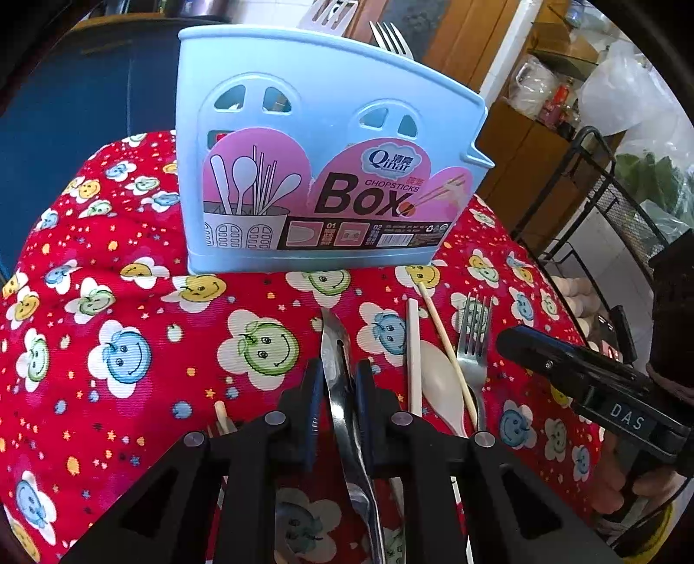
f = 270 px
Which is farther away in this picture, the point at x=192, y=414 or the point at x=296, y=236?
The point at x=296, y=236 is further.
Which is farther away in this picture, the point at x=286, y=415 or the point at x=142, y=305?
The point at x=142, y=305 is further.
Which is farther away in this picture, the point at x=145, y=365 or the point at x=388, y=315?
The point at x=388, y=315 is further.
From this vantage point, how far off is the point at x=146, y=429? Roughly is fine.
Roughly 85 mm from the viewpoint.
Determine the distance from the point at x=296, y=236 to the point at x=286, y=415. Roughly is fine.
Best guess: 94 mm.
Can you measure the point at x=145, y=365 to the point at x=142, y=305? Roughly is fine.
Somewhere around 37 mm.
